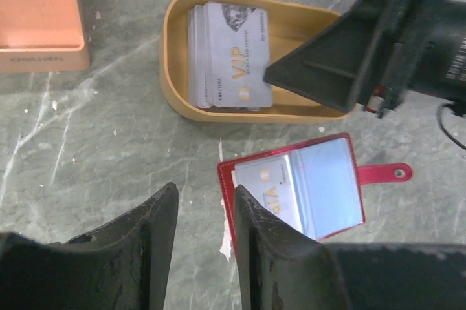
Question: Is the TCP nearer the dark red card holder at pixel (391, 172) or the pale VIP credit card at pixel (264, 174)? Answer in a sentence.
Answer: Comparing distances from the fingertips to the dark red card holder and to the pale VIP credit card at pixel (264, 174), the shorter one belongs to the pale VIP credit card.

